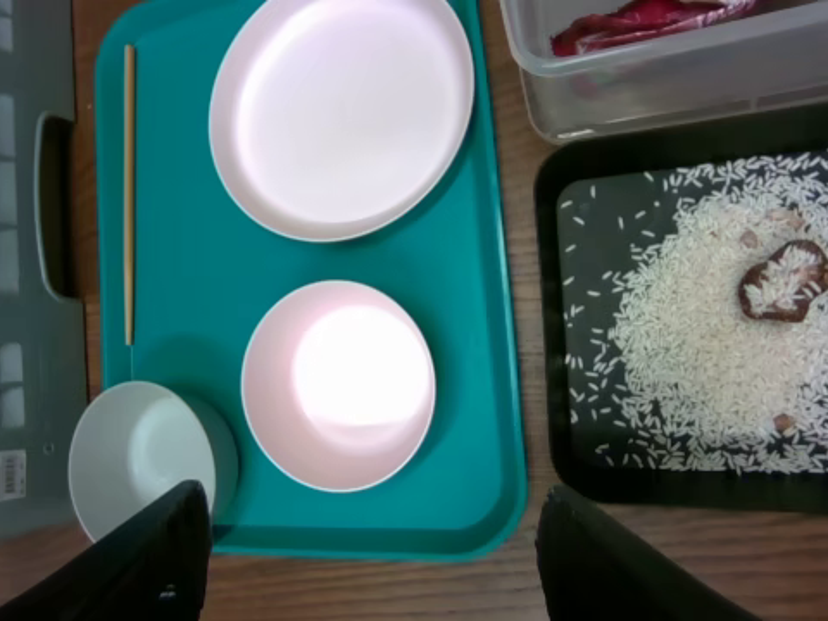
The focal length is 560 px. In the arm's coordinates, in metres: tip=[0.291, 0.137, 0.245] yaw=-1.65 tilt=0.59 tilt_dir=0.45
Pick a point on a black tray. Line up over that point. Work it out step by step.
Black tray: at (566, 259)
Going straight down, the gripper lands at: (506, 396)
Offset right in the image ≈ 0.035 m
Offset up in the image ≈ 0.080 m
Image right, in the arm's axes = (cos(yaw), sin(yaw)) = (cos(-1.65), sin(-1.65)) = (-0.079, -0.997)
Image up, in the arm's axes = (-sin(yaw), cos(yaw)) = (0.997, -0.079)
Move = offset right × image right + offset up × image up = 0.035 × (-0.079, -0.997) + 0.080 × (0.997, -0.079) = (0.077, -0.041) m
Goal = tip + move = (0.291, 0.137) + (0.077, -0.041) = (0.368, 0.096) m
Distance to move = √(0.077² + (-0.041)²) = 0.087 m
Lined up already (within 0.02 m)? 0.087 ≥ 0.02, so no
